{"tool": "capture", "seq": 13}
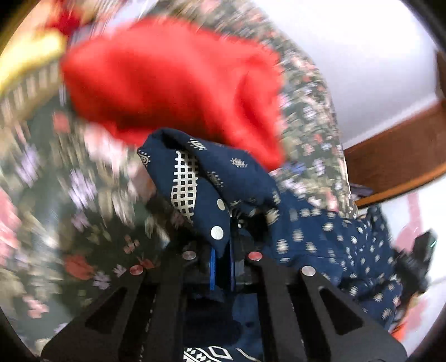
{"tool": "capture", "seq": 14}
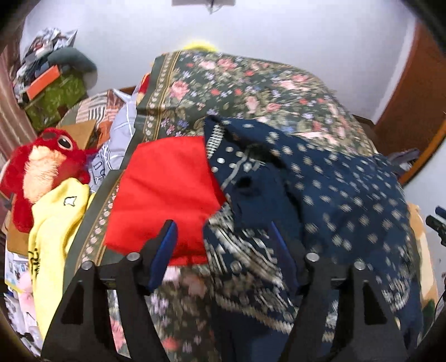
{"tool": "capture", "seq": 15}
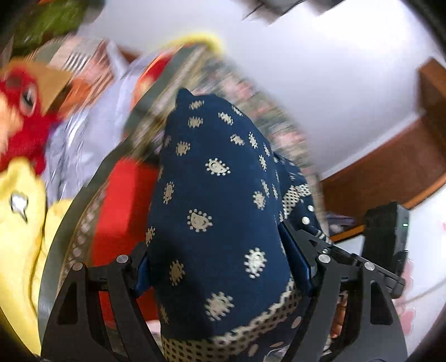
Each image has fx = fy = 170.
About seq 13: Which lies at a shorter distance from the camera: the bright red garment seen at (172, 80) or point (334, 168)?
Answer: The nearer one is the bright red garment seen at (172, 80).
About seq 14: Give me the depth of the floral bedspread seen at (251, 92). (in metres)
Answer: Roughly 0.423 m from the viewpoint.
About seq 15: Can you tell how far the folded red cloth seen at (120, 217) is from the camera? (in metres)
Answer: The depth is 0.168 m.
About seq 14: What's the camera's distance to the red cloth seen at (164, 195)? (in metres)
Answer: The depth is 0.209 m.
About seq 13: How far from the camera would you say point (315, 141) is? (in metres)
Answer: Roughly 0.253 m from the viewpoint.
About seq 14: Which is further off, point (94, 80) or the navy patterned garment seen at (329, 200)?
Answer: I think point (94, 80).
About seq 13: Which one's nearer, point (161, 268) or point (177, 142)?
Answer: It's point (161, 268).
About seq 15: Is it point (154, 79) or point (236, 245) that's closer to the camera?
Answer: Should be point (236, 245).
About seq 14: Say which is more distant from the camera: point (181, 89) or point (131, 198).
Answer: I think point (181, 89).
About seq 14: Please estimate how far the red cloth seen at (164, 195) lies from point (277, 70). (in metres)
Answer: It's about 0.595 m.
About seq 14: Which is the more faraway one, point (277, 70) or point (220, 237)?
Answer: Point (277, 70) is more distant.
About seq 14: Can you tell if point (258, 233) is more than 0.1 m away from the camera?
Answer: Yep
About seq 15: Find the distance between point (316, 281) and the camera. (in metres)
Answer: Maybe 0.061 m.
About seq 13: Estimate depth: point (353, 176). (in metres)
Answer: Close to 1.644 m.
